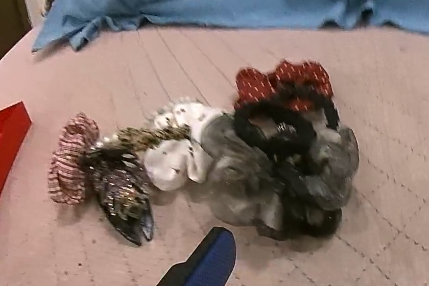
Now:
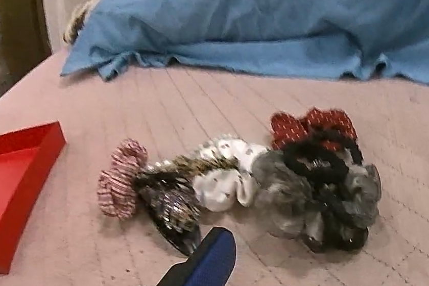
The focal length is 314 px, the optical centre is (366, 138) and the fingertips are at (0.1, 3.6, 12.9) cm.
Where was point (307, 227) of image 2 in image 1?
[261, 210]
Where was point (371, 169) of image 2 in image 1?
[347, 133]
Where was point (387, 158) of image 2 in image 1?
[370, 117]
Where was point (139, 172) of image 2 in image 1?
[86, 151]
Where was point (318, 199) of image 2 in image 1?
[277, 176]
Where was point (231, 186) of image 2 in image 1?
[180, 160]
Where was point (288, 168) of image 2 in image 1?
[240, 139]
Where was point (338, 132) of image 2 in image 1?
[310, 88]
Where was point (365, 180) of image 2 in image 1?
[336, 149]
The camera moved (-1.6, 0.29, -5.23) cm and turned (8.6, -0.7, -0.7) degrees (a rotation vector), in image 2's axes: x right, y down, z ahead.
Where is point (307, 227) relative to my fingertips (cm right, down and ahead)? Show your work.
Match in image 1: (261, 210)
Lens distortion: small
With the camera's turn undone = (261, 210) rotated by (-8.6, 0.7, 0.7) degrees = (259, 260)
Disparity in x = 259 - 307 = -48 px
Pixels from centre = 259 - 366 = -107 px
Depth = (focal length · move right - pixels from centre · move ahead) / disparity = (314 · (-1.6) - (-107) · (-5.23)) / (-48) = (-502.4 - 559.61) / (-48) = -1062.01 / (-48) = 22.1 cm
Right of the camera ≈ -4.4 cm
Down from the camera ≈ 6.5 cm
From the fingertips = (right, down, depth) - fingertips = (-4.4, 6.5, 22.1) - (0.1, 3.6, 12.9) = (-4.5, 2.9, 9.2) cm
Between the fingers? no
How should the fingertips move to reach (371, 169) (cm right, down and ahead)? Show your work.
Match in image 1: (347, 133)
Lens distortion: small
With the camera's turn undone = (347, 133) rotated by (-8.6, 0.7, 0.7) degrees = (350, 180)
Disparity in x = 350 - 371 = -21 px
Pixels from centre = 350 - 366 = -16 px
Depth = (focal length · move right - pixels from centre · move ahead) / disparity = (314 · (-1.6) - (-16) · (-5.23)) / (-21) = (-502.4 - 83.68) / (-21) = -586.08 / (-21) = 27.9 cm
Right of the camera = (x - centre x) · depth / focal length = (371 - 366) · 27.9 / 314 = 0.4 cm
Down from the camera = (y - centre y) · depth / focal length = (169 - 138) · 27.9 / 314 = 2.8 cm
From the fingertips = (right, down, depth) - fingertips = (0.4, 2.8, 27.9) - (0.1, 3.6, 12.9) = (0.3, -0.8, 15.0) cm
Between the fingers? no
